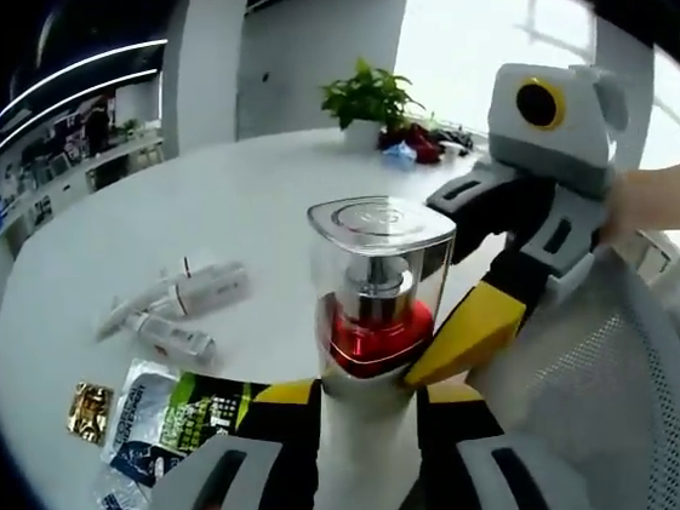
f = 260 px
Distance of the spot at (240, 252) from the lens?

Roughly 34.1 cm from the viewpoint.

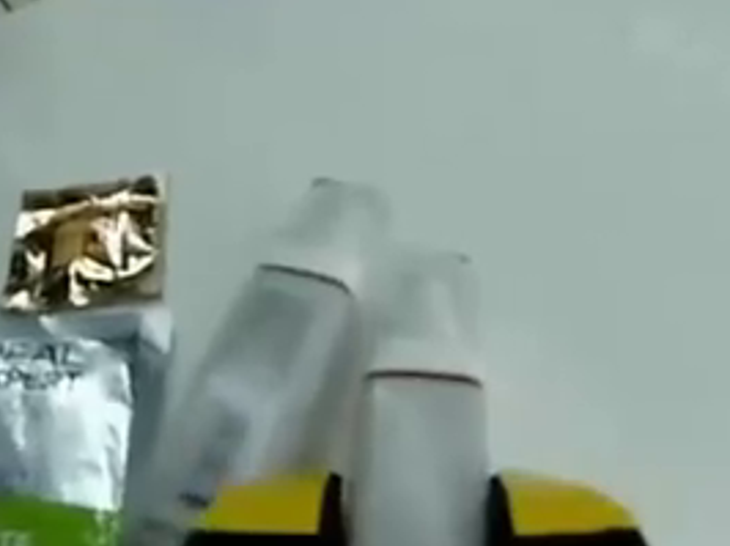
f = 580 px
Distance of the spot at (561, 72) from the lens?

Roughly 29.0 cm from the viewpoint.

